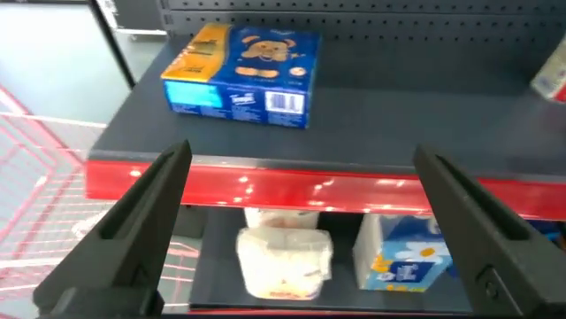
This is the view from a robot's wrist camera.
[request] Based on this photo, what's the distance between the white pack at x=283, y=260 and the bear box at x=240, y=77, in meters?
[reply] 0.332
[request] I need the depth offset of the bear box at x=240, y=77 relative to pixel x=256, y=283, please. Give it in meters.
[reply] -0.261
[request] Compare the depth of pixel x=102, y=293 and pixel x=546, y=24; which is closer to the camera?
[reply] pixel x=102, y=293
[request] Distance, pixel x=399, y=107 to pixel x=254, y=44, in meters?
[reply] 0.196
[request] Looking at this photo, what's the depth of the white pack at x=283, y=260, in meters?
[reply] 0.509
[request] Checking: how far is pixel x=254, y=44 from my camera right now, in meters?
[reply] 0.357
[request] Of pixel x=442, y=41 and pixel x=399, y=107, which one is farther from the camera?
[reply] pixel x=442, y=41
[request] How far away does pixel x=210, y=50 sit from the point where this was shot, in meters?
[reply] 0.345
